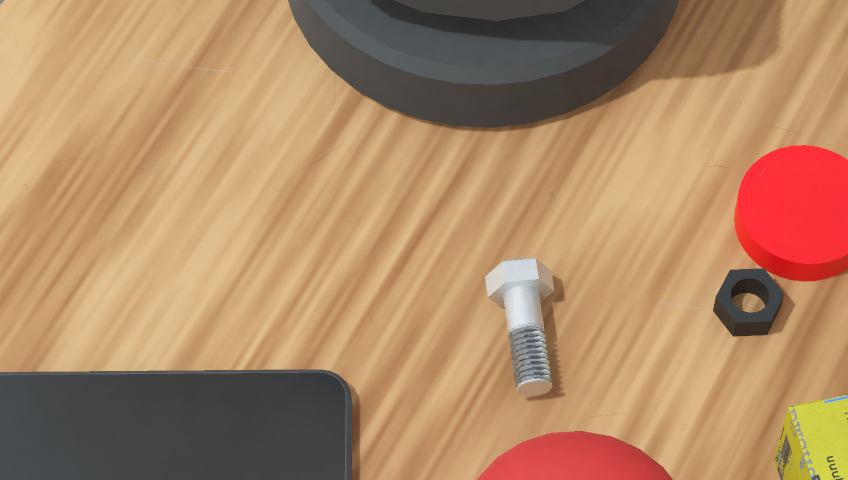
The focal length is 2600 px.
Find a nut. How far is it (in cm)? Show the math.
Pixel: (754, 286)
Edges: (732, 334), (764, 269)
Apparent size = sqrt((764 - 732)^2 + (334 - 269)^2) = 72 px
Physical size: about 2.4 cm
Distance = focal length * physical size / apparent size = 2600 * 2.4 / 72 = 86.7 cm
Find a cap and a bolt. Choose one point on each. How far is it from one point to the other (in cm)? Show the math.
Cap: pixel (795, 213), depth: about 84.7 cm
Bolt: pixel (524, 319), depth: about 82.6 cm
Difference in the image plane: about 9.5 cm
Depth difference = 84.7 - 82.6 = 2.1 cm
Distance = sqrt(difference in the image plane^2 + depth difference^2) = sqrt(9.5^2 + 2.1^2) = 9.7 cm
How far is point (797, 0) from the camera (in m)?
0.902
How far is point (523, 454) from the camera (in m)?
0.756
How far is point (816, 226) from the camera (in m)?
0.845
